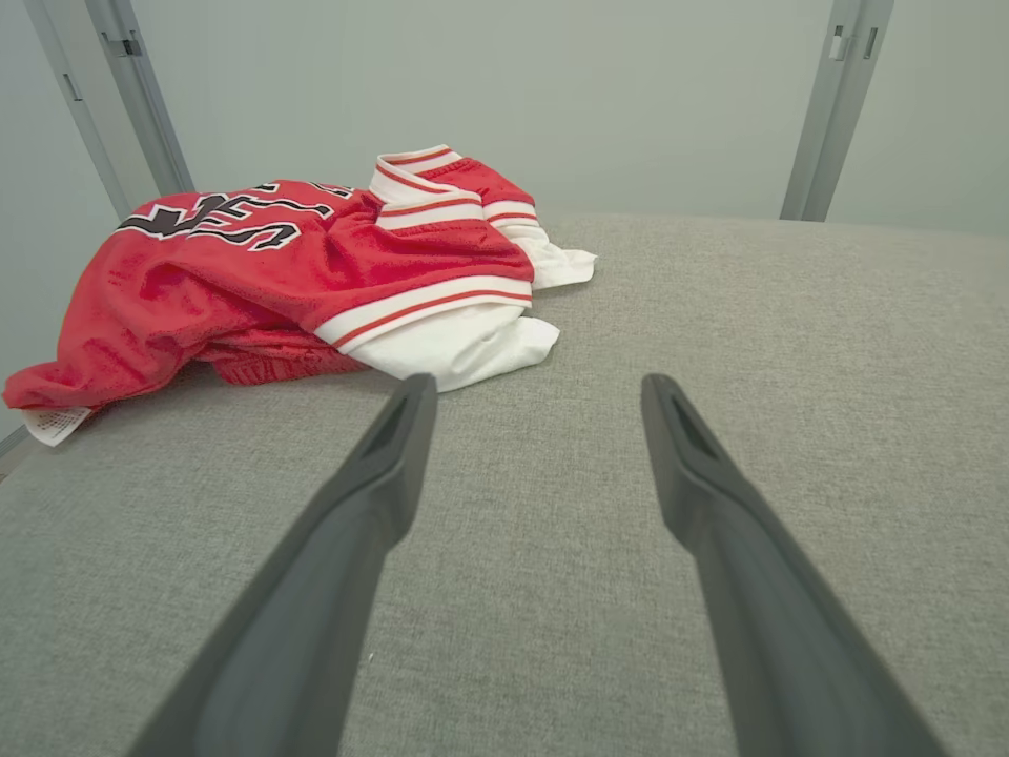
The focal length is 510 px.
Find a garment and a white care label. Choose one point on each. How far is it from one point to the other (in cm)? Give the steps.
Garment: pixel (284, 280), depth ~ 26.7 cm
White care label: pixel (49, 424), depth ~ 25.8 cm
Difference in the image plane ~ 14.3 cm
Depth difference = 26.7 - 25.8 = 0.9 cm
Distance = sqrt(difference in the image plane**2 + depth difference**2) = sqrt(14.3**2 + 0.9**2) = 14.3 cm
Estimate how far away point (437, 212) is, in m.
0.286
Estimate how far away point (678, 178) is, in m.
0.739
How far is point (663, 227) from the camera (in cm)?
43.6
